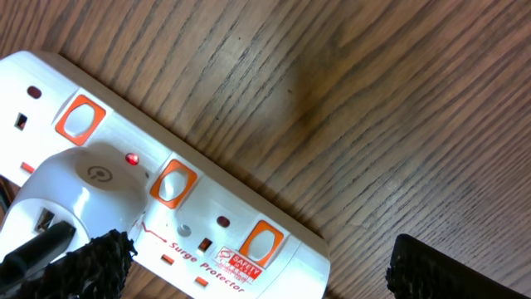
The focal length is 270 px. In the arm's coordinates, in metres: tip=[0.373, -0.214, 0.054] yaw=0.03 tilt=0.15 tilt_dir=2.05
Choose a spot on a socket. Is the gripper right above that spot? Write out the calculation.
Socket: at (217, 199)
Spot straight below the gripper: (270, 178)
Error right in the image ≈ -0.025 m
Error up in the image ≈ -0.004 m
Image right, in the arm's axes = (cos(yaw), sin(yaw)) = (cos(0.03), sin(0.03)) = (1.000, 0.030)
Image up, in the arm's axes = (-sin(yaw), cos(yaw)) = (-0.030, 1.000)
Move = error right × image right + error up × image up = -0.025 × (1.000, 0.030) + (-0.004) × (-0.030, 1.000) = (-0.025, -0.005) m
New position = tip + move = (0.373, -0.214) + (-0.025, -0.005) = (0.348, -0.219) m
Distance to move = √((-0.025)² + (-0.005)²) = 0.025 m
Lined up (within 0.02 m)? 0.025 ≥ 0.02, so no
